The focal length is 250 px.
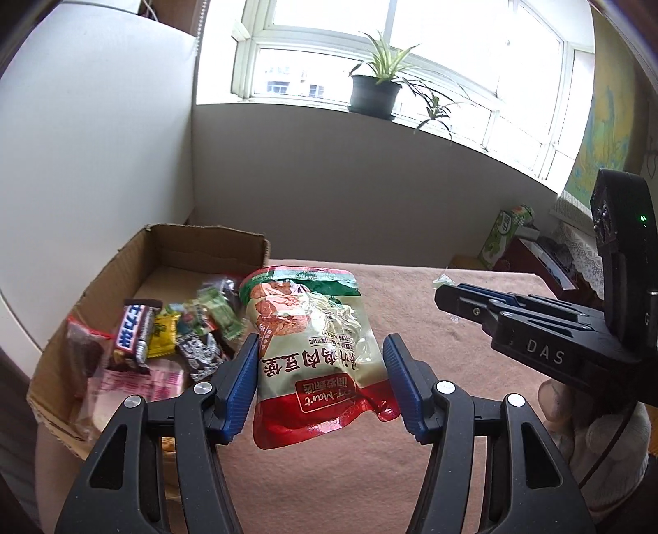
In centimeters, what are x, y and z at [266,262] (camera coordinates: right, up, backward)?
(-5.4, 1.0, -23.2)

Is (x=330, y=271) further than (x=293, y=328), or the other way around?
(x=330, y=271)

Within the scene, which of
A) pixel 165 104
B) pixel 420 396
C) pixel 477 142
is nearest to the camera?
pixel 420 396

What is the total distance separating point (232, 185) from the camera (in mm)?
654

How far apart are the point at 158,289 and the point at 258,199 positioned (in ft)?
1.65

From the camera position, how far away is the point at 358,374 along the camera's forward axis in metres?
0.10

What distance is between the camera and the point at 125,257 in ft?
0.70

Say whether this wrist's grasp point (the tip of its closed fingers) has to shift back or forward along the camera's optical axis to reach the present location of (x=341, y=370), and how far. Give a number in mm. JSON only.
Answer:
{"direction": "back", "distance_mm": 31}

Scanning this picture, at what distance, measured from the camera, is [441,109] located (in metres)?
0.44

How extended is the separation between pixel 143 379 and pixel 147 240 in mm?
185

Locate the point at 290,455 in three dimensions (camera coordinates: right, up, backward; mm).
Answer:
(-25, -138, -153)

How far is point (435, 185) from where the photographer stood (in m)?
0.73

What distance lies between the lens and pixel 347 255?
2.826ft

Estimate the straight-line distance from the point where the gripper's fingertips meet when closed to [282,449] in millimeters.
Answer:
108

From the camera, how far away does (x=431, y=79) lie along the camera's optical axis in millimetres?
1060

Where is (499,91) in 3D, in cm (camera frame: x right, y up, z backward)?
(118.2, 122.6, -106.0)

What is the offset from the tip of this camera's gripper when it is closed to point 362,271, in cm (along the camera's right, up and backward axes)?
(5.2, 3.6, -21.3)

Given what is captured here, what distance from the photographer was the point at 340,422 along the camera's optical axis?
91 millimetres

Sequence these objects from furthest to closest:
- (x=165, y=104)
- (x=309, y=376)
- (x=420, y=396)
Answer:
(x=165, y=104) > (x=309, y=376) > (x=420, y=396)

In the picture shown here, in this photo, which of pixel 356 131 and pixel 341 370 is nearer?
pixel 341 370

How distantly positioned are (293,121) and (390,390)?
25.79 inches

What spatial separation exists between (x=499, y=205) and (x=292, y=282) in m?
1.00

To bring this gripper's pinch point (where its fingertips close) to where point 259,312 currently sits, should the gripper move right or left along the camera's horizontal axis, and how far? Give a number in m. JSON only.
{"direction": "left", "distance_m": 0.031}

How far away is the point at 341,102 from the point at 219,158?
92.1 cm

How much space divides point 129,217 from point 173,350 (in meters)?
0.32

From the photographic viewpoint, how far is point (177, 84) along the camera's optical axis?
37.6cm

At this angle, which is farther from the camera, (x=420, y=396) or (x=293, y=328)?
(x=293, y=328)
